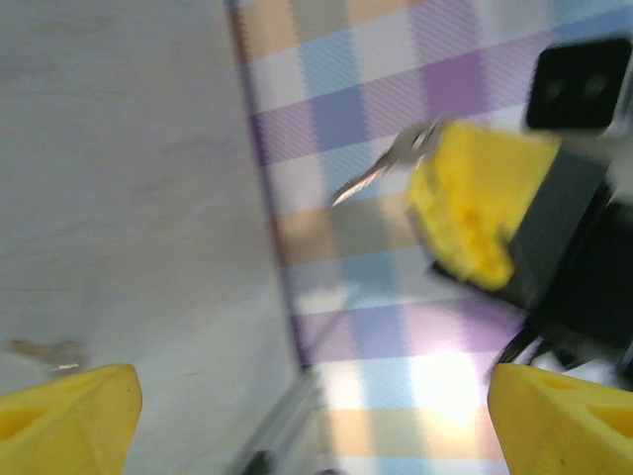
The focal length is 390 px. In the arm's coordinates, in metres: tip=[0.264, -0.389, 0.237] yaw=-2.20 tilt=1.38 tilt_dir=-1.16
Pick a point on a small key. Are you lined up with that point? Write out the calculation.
Small key: at (45, 351)
Spot straight below the gripper: left of the image
Offset right in the image: about 0.078 m
Offset up in the image: about 0.051 m
Image right, in the arm's axes = (cos(yaw), sin(yaw)) = (cos(-2.20), sin(-2.20)) = (-0.589, -0.808)
Image up, in the arm's axes = (-sin(yaw), cos(yaw)) = (0.808, -0.589)
Move = offset right * image right + offset up * image up = 0.078 * (-0.589, -0.808) + 0.051 * (0.808, -0.589) = (-0.005, -0.093) m
New position = tip + move = (0.264, -0.389) + (-0.005, -0.093) = (0.259, -0.482) m
Distance to move = sqrt((-0.005)^2 + (-0.093)^2) = 0.093 m
Lined up (within 0.02 m)? 0.093 >= 0.02, so no
